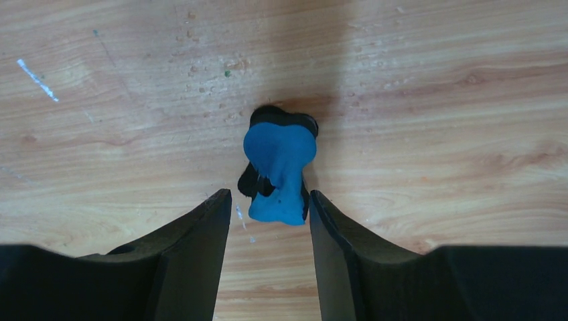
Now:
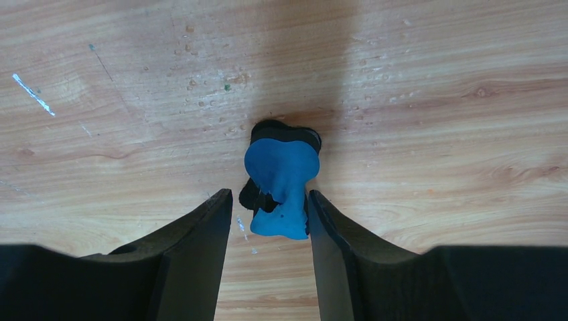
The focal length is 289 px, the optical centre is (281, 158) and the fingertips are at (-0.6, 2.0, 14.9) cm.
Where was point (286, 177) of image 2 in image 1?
[283, 162]
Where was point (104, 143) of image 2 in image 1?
[106, 129]
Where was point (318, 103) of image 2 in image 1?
[315, 89]
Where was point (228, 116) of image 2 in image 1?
[228, 102]
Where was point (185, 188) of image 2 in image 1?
[185, 175]
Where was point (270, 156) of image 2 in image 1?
[269, 140]
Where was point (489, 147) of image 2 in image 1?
[481, 134]
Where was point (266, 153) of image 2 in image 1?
[264, 137]
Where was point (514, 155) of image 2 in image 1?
[505, 142]
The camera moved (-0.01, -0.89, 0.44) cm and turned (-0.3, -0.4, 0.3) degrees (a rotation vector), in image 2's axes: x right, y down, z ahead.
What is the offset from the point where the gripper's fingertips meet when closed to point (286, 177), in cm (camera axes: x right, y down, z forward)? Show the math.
In image 1: (283, 162)
Lens distortion: small
With the camera's turn undone = (283, 162) rotated by (0.3, 0.4, -0.3) degrees = (285, 160)
Parallax in y = 160 − 177 = -17 px
Pixels from centre = 160 − 158 = 2 px
Depth = (focal length × move down − pixels from centre × move ahead) / parallax = (289 × (-0.89) − 2 × 0.44) / (-17) = (-257.21 − 0.88) / (-17) = -258.09 / (-17) = 15.2 cm
Right of the camera = (x − centre x) × depth / focal length = (286 − 281) × 15.2 / 289 = 0.3 cm
Down from the camera = (y − centre y) × depth / focal length = (177 − 158) × 15.2 / 289 = 1.0 cm
Offset = (right, down, depth) − fingertips = (0.3, 1.0, 15.2) − (-0.6, 2.0, 14.9) = (0.9, -1.0, 0.3) cm
If I closed now, would that point be between the fingertips? maybe
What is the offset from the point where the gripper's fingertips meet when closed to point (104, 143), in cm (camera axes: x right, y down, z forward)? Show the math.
In image 1: (106, 129)
Lens distortion: small
With the camera's turn undone = (106, 129) rotated by (0.3, 0.4, -0.3) degrees = (109, 129)
Parallax in y = 129 − 143 = -14 px
Pixels from centre = 129 − 158 = -29 px
Depth = (focal length × move down − pixels from centre × move ahead) / parallax = (289 × (-0.89) − (-29) × 0.44) / (-14) = (-257.21 − (-12.76)) / (-14) = -244.45 / (-14) = 17.5 cm
Right of the camera = (x − centre x) × depth / focal length = (104 − 281) × 17.5 / 289 = -10.7 cm
Down from the camera = (y − centre y) × depth / focal length = (143 − 158) × 17.5 / 289 = -0.9 cm
Offset = (right, down, depth) − fingertips = (-10.7, -0.9, 17.5) − (-0.6, 2.0, 14.9) = (-10.1, -2.9, 2.6) cm
If I closed now, would that point be between the fingertips? no
